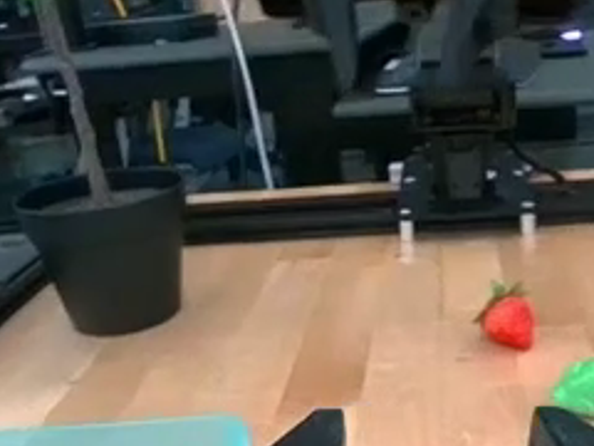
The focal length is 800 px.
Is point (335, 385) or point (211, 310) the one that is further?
point (211, 310)

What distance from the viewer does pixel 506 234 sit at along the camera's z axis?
0.703 m

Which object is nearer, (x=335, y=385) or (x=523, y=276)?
(x=335, y=385)

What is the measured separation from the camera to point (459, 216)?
0.721 meters

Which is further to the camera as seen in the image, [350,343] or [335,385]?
[350,343]

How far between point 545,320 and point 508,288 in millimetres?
56

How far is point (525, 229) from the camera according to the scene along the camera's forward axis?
0.699 meters

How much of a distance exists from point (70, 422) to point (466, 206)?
39.9cm

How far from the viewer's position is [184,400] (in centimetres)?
48.9

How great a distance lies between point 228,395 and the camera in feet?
1.605

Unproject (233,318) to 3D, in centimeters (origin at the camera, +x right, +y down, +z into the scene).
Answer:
(-4.6, 7.1, 59.8)

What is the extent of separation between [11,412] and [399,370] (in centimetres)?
24.0

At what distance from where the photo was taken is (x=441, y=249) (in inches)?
27.05

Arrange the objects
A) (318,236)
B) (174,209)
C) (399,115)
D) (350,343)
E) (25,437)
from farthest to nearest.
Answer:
1. (399,115)
2. (318,236)
3. (174,209)
4. (350,343)
5. (25,437)

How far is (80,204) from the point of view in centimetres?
61.7

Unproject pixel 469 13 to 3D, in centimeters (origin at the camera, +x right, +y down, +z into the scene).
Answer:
(9.1, -10.9, 42.6)

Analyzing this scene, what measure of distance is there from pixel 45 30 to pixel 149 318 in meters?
0.207

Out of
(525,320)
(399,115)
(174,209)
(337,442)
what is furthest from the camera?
(399,115)

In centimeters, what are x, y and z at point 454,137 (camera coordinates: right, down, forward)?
(14.0, -7.5, 71.1)

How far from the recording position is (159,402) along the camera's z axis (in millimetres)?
490

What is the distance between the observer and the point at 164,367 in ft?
1.752

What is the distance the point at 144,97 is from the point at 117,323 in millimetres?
597

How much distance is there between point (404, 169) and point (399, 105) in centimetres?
27.4
